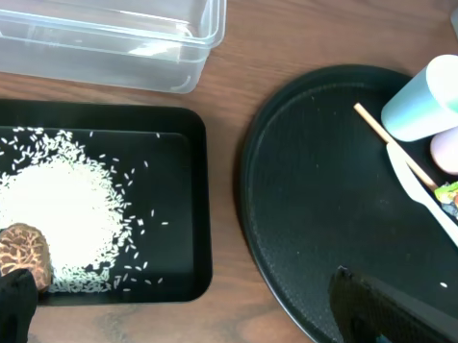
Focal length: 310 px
Since the light-blue cup located at (452, 82) won't move, the thin wooden stick located at (368, 118) must go to the right in the image to meet it.
Best lateral move for the gripper to clear the shallow black tray located at (330, 215): left.
Toward the shallow black tray located at (330, 215), the light-blue cup located at (452, 82) must move in the image in this vertical direction: down.
Vertical direction of the shallow black tray located at (330, 215) from the thin wooden stick located at (368, 118) in the frame: down
